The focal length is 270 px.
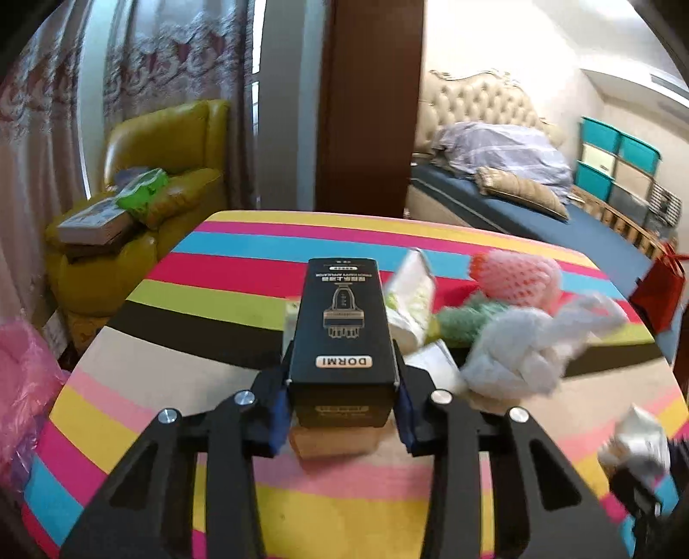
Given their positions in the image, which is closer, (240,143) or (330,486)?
(330,486)

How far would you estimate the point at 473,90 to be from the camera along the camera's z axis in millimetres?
1470

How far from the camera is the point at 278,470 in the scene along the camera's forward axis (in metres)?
0.127

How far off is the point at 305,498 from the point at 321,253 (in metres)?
0.270

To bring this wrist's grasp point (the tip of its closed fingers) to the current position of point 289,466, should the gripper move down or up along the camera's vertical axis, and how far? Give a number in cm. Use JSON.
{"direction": "down", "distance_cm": 7.7}

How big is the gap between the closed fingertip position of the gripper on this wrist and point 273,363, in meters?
0.088

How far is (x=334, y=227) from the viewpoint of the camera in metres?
0.395

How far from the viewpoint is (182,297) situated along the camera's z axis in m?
0.248

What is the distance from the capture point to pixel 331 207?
0.720 metres

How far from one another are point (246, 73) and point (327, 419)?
1736 millimetres

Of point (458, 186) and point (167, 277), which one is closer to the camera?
point (167, 277)

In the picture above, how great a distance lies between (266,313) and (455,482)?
0.716ft

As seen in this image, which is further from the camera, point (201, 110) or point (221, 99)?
point (221, 99)

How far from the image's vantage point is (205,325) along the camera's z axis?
0.720 feet

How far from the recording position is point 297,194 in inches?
58.38

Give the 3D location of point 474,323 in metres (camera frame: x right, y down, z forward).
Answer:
(0.104, 0.033, 0.193)

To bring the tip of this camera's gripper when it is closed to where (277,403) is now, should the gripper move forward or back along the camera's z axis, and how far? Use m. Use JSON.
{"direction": "back", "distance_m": 0.054}

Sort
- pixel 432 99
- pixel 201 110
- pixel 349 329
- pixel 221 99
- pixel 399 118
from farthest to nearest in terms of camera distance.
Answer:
pixel 432 99 → pixel 221 99 → pixel 201 110 → pixel 399 118 → pixel 349 329

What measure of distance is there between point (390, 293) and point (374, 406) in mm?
105

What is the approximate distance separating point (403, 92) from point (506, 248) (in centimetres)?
49.6

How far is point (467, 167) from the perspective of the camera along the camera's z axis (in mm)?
1374

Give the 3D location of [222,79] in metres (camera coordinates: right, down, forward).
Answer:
(-0.734, -1.229, 1.117)

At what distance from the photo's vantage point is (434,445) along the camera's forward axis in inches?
2.51

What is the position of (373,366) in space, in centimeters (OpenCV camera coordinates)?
(1.0, 3.0, 9.1)

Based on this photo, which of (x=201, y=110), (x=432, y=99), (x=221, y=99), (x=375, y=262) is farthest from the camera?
(x=432, y=99)

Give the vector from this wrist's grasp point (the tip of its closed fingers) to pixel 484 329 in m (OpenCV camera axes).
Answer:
(0.108, 0.001, 0.052)

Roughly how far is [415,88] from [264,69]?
0.979 metres
